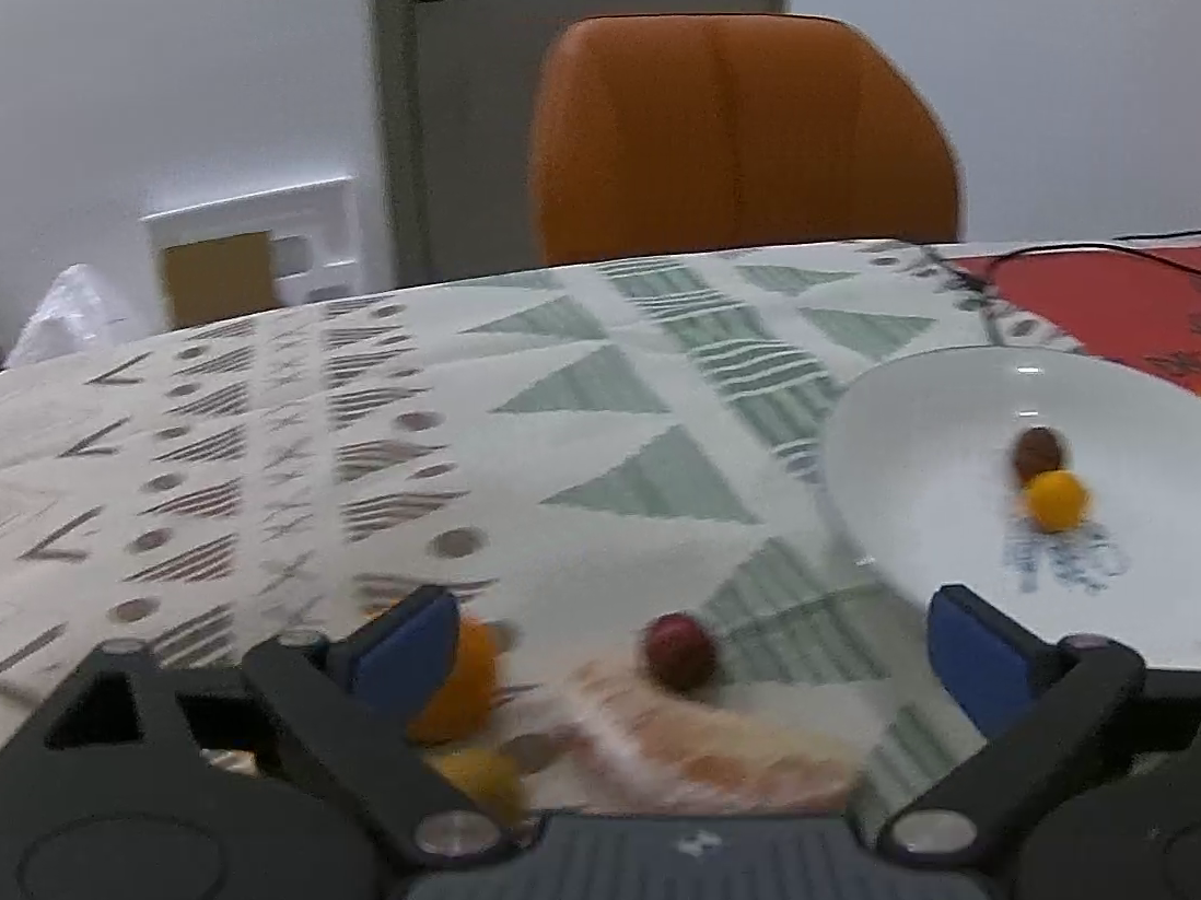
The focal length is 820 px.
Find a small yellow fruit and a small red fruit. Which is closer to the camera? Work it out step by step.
Small yellow fruit: pixel (484, 774), depth: about 18.0 cm
Small red fruit: pixel (678, 646), depth: about 22.5 cm
Compare the depths: 18.0 < 22.5
Closer to the camera: small yellow fruit
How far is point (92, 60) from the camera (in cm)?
116.3
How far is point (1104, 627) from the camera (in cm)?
24.4
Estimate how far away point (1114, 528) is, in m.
0.289
